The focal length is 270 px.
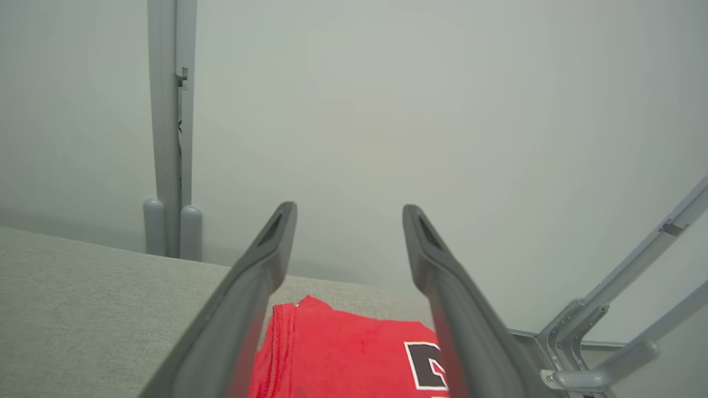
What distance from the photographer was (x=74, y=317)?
204 mm

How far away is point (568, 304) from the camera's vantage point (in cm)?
70.6

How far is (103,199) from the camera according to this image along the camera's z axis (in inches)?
19.89

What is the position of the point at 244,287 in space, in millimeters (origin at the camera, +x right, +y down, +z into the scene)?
(-28, 23, 69)

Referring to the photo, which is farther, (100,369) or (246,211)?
(246,211)

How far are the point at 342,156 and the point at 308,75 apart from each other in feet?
0.48

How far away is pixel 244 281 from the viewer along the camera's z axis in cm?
7.0

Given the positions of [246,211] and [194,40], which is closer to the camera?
[194,40]

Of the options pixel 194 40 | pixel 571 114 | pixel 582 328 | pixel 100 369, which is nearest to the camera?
pixel 100 369

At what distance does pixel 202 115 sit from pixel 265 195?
6.92 inches

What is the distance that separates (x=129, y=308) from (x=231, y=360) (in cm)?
24.7

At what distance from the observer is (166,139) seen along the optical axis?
0.46m

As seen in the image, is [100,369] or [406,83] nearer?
[100,369]

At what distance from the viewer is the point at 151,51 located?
0.39m

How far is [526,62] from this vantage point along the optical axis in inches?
16.63

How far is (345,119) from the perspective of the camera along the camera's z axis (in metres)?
0.46

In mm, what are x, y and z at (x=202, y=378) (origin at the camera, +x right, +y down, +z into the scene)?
(-28, 34, 49)

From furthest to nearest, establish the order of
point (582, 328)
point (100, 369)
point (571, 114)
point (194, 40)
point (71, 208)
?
point (582, 328) → point (71, 208) → point (571, 114) → point (194, 40) → point (100, 369)

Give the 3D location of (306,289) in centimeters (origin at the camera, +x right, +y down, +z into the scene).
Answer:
(-5.4, 10.9, 31.3)

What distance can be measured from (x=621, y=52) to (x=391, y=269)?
1.922 ft

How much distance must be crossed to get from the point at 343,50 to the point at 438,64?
150 mm

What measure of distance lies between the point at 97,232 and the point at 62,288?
42.7 cm

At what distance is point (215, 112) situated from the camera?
0.44 meters
